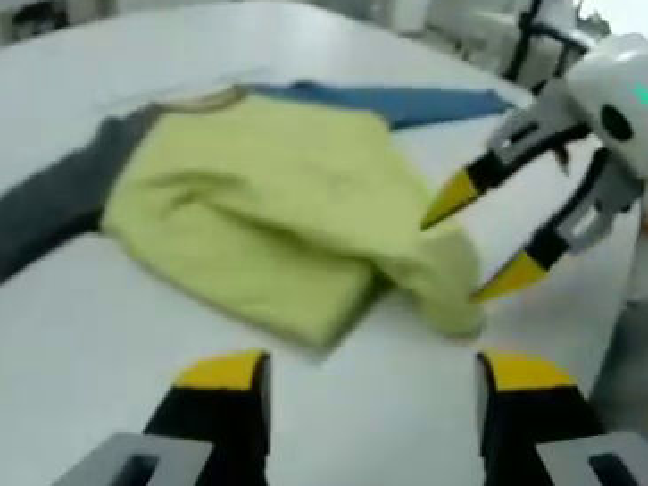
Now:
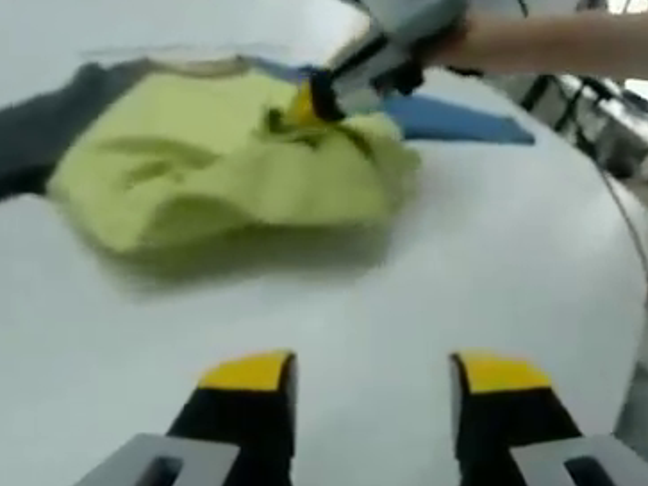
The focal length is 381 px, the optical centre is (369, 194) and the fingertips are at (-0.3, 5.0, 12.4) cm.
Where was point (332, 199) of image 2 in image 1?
[345, 200]
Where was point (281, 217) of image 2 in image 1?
[299, 219]
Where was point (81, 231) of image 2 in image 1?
[140, 261]
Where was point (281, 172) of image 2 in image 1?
[295, 182]
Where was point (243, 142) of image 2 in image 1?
[257, 160]
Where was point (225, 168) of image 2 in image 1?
[247, 187]
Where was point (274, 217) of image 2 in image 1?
[294, 220]
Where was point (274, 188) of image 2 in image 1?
[292, 198]
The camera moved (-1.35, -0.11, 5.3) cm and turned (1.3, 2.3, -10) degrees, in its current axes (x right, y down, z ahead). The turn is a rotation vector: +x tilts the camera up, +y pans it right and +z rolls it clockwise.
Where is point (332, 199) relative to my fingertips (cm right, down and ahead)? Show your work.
Same point in image 1: (345, 200)
Lens distortion: small
With the camera's turn undone = (345, 200) rotated by (-1.3, -2.3, 10) degrees = (328, 203)
Parallax in x = 328 - 332 = -4 px, too small to triangulate
Estimated depth: about 23.0 cm
Right of the camera = (x - centre x) * depth / focal length = (332 - 369) * 23.0 / 381 = -2.2 cm
Down from the camera = (y - centre y) * depth / focal length = (199 - 194) * 23.0 / 381 = 0.3 cm
Offset = (right, down, depth) - fingertips = (-2.2, 0.3, 23.0) - (-0.3, 5.0, 12.4) = (-1.9, -4.7, 10.6) cm
Between the fingers? no
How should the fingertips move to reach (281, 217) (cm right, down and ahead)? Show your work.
Same point in image 1: (299, 219)
Lens distortion: small
With the camera's turn undone = (299, 219) rotated by (-1.3, -2.3, 10) degrees = (279, 214)
Parallax in y = 214 - 217 = -3 px, too small to triangulate
Estimated depth: about 20.4 cm
Right of the camera: about -4.9 cm
Down from the camera: about 1.2 cm
Offset = (right, down, depth) - fingertips = (-4.9, 1.2, 20.4) - (-0.3, 5.0, 12.4) = (-4.6, -3.8, 8.0) cm
Between the fingers? no
